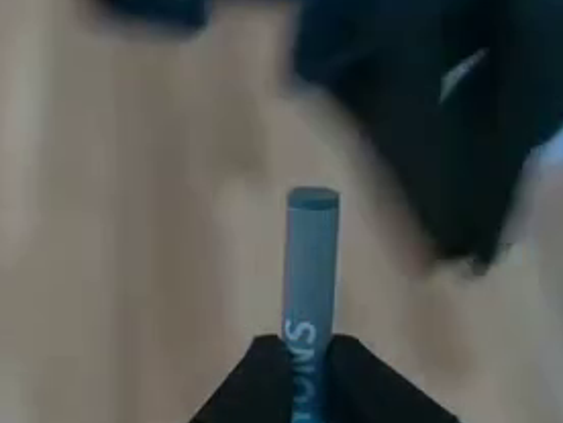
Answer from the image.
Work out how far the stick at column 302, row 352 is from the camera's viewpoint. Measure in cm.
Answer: 9.6 centimeters
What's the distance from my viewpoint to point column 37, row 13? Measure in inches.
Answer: 12.7 inches
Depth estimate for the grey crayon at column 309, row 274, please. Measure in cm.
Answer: 9.7 centimeters
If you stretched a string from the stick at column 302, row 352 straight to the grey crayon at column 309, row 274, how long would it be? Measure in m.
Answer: 0.011 meters
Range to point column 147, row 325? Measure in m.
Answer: 0.255 meters
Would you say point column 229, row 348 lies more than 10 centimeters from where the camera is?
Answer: Yes
